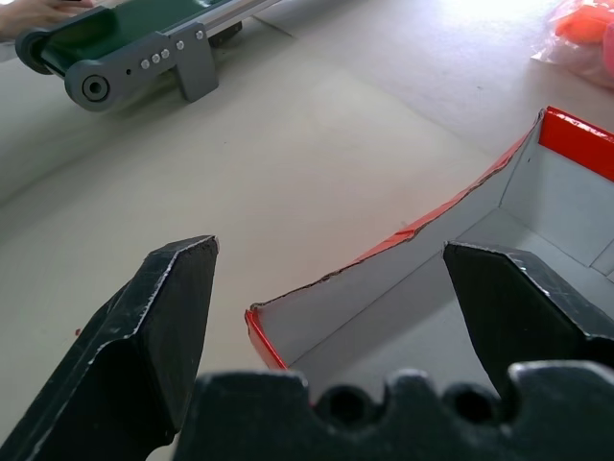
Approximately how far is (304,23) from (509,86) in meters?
0.24

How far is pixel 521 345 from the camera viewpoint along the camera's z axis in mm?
71

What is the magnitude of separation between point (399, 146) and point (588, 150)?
13.7 centimetres

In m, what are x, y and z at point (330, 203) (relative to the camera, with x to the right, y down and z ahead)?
(0.020, -0.019, 0.271)

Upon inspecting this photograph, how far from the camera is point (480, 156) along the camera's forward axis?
11.20 inches

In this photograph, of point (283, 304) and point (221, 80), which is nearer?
point (283, 304)

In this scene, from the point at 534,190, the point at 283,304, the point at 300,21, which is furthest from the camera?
the point at 300,21

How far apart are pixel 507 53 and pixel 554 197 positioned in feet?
0.75

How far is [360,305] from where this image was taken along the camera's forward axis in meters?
0.20

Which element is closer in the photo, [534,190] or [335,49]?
[534,190]

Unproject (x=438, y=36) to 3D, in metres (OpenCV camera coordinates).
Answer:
(0.147, -0.207, 0.402)

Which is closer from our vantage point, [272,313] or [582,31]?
[272,313]

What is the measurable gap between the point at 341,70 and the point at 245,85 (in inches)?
3.86

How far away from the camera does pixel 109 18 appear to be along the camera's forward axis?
345 mm

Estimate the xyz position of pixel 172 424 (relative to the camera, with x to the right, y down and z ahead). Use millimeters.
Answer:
(-22, 33, 64)

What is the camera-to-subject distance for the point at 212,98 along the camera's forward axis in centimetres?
36.8

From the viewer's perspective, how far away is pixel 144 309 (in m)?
0.06

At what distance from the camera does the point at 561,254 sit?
0.713ft

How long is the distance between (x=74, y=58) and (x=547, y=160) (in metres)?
0.35

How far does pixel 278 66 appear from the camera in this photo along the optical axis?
396 mm

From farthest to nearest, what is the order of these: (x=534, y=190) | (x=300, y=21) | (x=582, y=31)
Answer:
(x=300, y=21)
(x=582, y=31)
(x=534, y=190)

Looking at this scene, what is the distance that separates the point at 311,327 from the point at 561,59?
34.2cm

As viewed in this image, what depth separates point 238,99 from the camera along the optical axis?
36.4 cm
